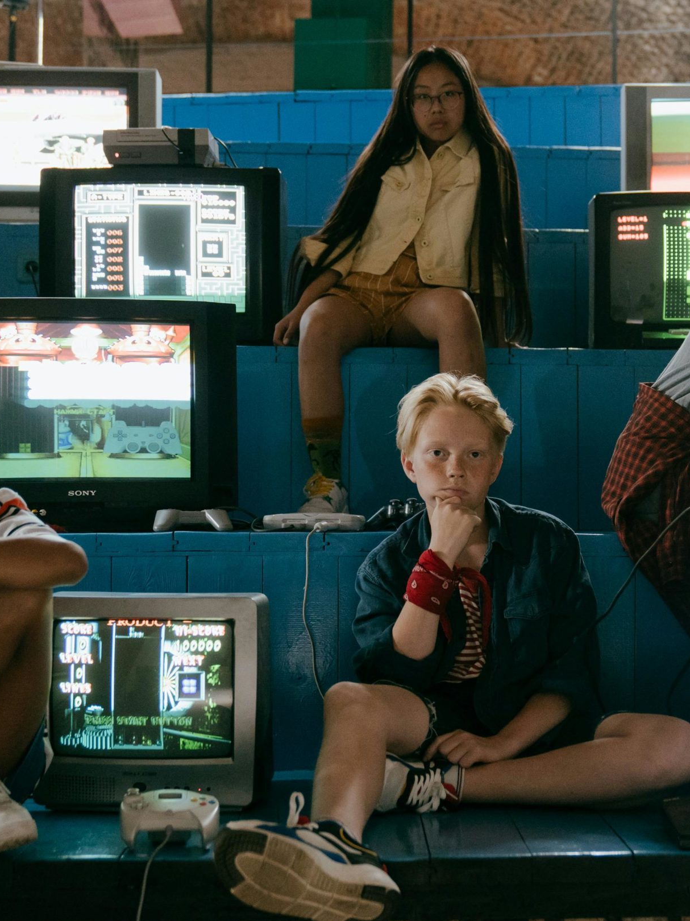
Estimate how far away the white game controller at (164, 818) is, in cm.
188.9
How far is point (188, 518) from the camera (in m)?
2.596
